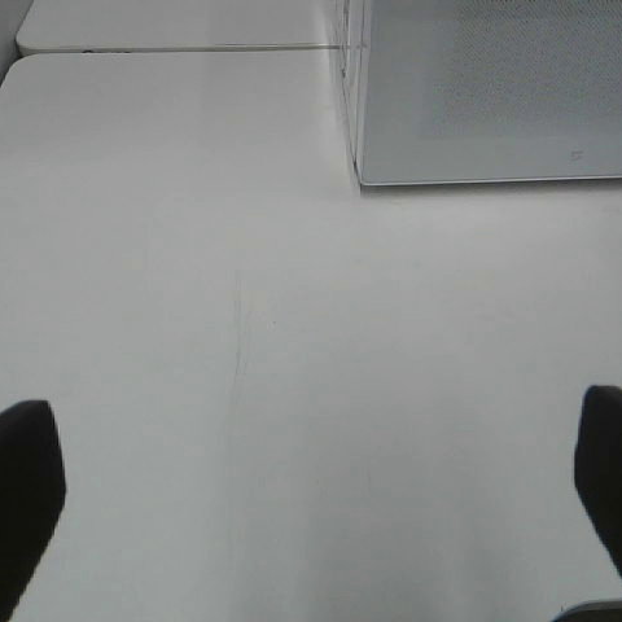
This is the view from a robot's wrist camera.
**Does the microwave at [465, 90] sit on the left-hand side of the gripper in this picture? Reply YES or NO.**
NO

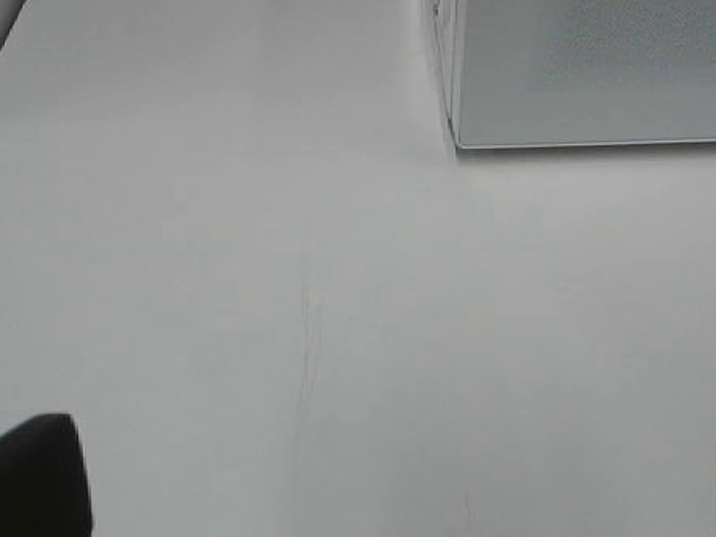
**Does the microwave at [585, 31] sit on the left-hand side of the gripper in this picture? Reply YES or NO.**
NO

